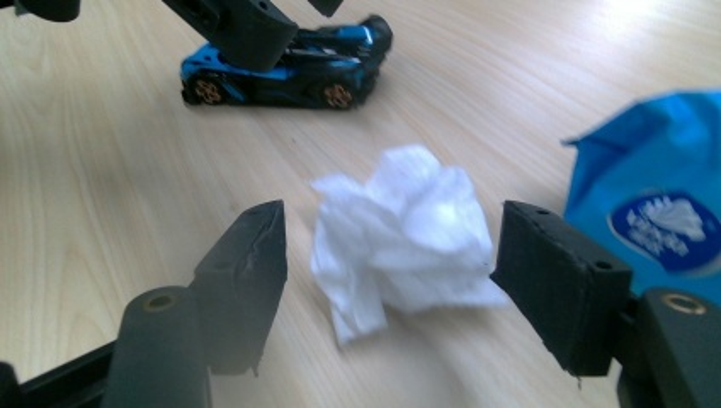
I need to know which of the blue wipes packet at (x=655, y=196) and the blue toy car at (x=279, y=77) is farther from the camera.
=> the blue toy car
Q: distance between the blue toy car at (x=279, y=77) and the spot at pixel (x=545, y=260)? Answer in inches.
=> 8.0 inches
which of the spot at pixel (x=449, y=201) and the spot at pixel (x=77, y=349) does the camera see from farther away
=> the spot at pixel (x=77, y=349)
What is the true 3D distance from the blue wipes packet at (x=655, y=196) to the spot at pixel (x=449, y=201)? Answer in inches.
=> 3.1 inches
